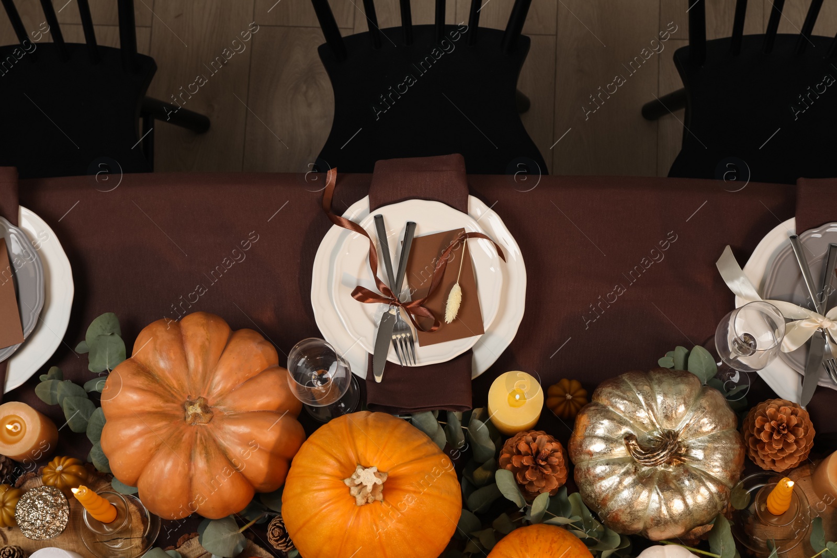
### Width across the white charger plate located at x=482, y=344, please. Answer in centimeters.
Approximately 28.6 cm.

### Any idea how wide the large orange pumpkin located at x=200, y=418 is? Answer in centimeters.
I'd estimate 24.8 cm.

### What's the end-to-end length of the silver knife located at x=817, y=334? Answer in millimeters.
I'd say 217 mm.

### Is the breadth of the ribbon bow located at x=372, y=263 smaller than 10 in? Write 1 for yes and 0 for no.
1

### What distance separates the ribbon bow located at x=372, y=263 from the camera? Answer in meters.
About 1.071 m from the camera.

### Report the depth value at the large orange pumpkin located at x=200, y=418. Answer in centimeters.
Looks like 97.1 cm.

